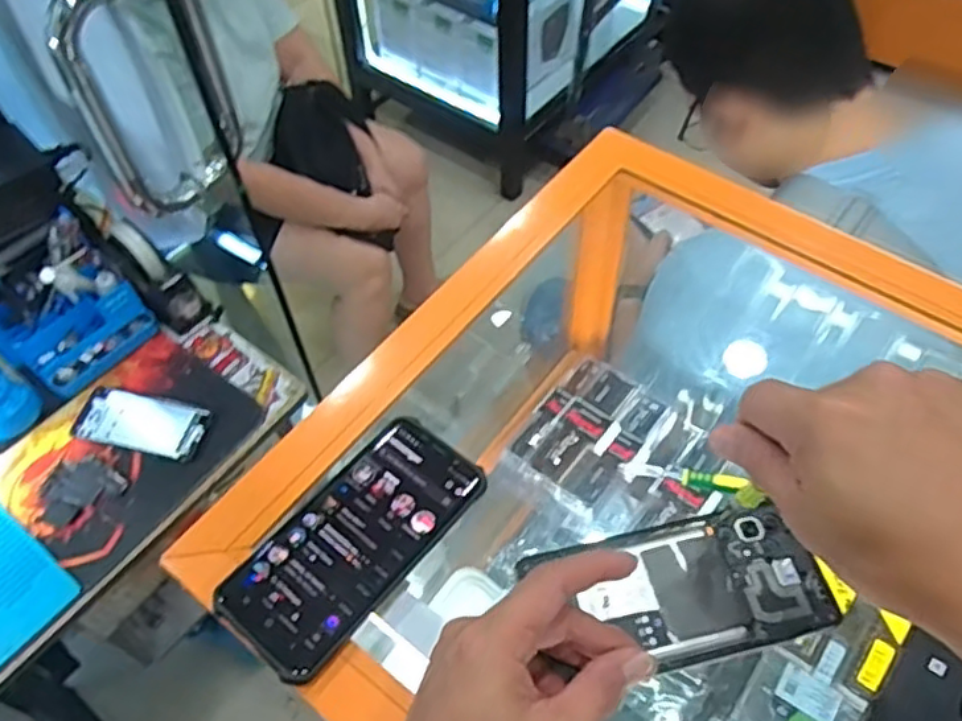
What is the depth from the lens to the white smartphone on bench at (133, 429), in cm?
93.8
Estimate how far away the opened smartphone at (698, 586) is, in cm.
40.4
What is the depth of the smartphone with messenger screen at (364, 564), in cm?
42.5
